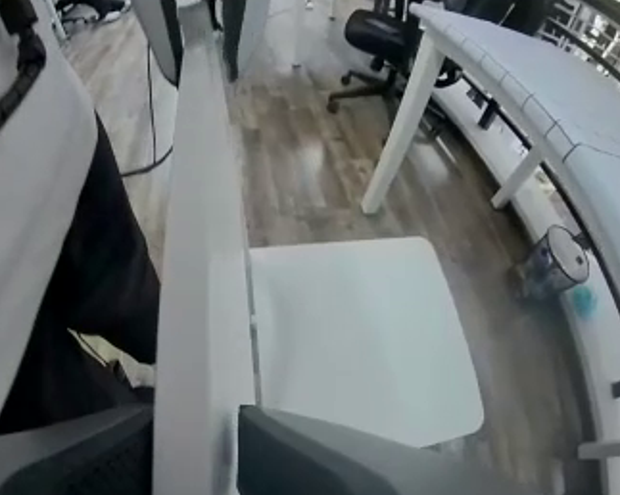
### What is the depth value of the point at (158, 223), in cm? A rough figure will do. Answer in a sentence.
Measured from the camera, the point at (158, 223) is 106 centimetres away.

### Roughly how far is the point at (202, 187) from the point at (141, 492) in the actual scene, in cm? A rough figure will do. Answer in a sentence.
Measured point to point, the point at (202, 187) and the point at (141, 492) are 11 centimetres apart.

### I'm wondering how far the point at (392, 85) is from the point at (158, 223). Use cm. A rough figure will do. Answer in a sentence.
The Euclidean distance from the point at (158, 223) to the point at (392, 85) measures 149 centimetres.

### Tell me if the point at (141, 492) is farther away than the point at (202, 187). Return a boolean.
false

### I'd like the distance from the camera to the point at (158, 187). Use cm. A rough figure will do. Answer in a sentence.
The point at (158, 187) appears at a camera distance of 117 centimetres.

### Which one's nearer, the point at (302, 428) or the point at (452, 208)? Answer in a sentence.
Comparing the point at (302, 428) and the point at (452, 208), the smaller distance from the camera belongs to the point at (302, 428).

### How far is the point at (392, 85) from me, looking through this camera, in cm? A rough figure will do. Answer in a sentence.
Measured from the camera, the point at (392, 85) is 163 centimetres away.

